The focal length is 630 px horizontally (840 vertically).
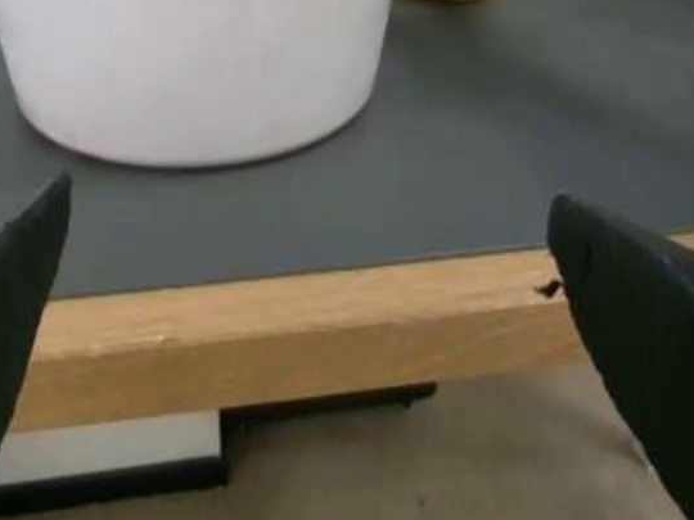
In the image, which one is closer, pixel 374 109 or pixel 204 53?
pixel 204 53

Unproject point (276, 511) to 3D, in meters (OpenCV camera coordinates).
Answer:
(-0.126, 0.332, 1.115)

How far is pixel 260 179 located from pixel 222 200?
21mm

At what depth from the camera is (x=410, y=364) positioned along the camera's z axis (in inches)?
9.06

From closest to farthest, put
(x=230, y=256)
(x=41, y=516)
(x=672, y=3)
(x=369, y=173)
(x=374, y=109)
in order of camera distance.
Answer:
1. (x=230, y=256)
2. (x=369, y=173)
3. (x=374, y=109)
4. (x=672, y=3)
5. (x=41, y=516)

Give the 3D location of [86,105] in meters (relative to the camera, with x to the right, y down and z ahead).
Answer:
(-0.109, -0.048, 0.247)

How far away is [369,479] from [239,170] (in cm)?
97.9

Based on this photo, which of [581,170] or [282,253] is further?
[581,170]

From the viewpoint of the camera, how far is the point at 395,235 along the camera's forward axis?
246 mm

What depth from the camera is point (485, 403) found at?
4.446 ft

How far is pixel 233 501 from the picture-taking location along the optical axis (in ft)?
3.67

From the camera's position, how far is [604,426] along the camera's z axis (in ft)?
4.42

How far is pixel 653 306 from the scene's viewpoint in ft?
0.34

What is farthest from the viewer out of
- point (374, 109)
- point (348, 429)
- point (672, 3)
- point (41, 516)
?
point (348, 429)

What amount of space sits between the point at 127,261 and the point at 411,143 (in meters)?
0.14

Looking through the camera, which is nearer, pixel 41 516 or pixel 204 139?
pixel 204 139

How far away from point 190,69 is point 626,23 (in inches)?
13.30

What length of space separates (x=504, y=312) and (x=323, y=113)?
0.10m

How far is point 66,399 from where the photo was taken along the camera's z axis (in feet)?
0.66

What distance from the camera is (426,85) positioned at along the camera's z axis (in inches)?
13.74

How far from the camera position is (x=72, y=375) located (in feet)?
0.65

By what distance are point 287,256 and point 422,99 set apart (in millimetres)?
137

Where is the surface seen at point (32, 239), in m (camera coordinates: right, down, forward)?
(-0.055, -0.003, 0.104)
